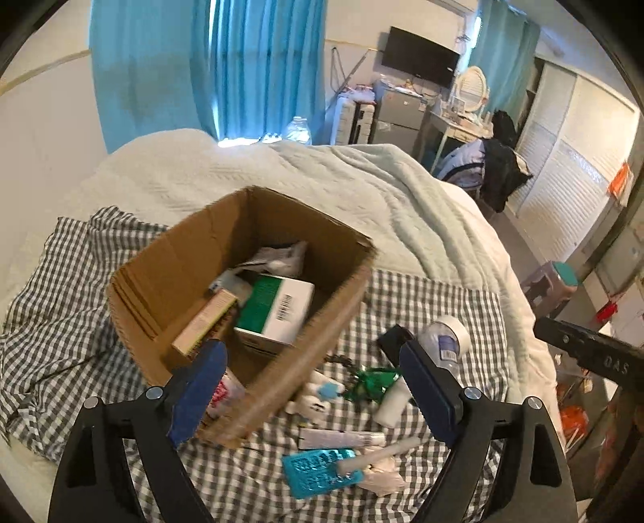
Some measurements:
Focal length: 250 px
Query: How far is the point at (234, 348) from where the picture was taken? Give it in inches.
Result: 12.5 inches
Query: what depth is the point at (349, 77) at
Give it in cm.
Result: 160.5 centimetres
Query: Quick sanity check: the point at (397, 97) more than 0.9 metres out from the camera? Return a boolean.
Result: true
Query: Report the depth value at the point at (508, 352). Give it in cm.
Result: 38.9 centimetres
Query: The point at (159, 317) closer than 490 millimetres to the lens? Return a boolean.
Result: true
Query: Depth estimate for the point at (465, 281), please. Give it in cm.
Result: 47.5 centimetres
